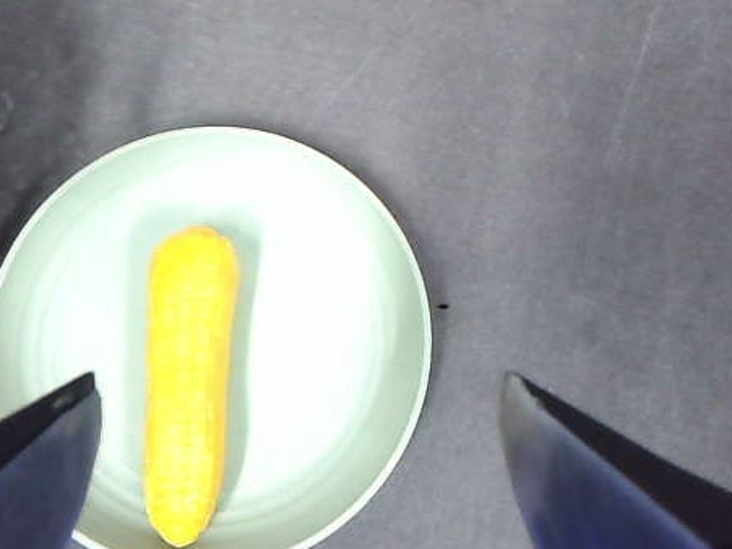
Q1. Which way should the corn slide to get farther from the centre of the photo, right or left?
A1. Left

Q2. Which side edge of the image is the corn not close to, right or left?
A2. Right

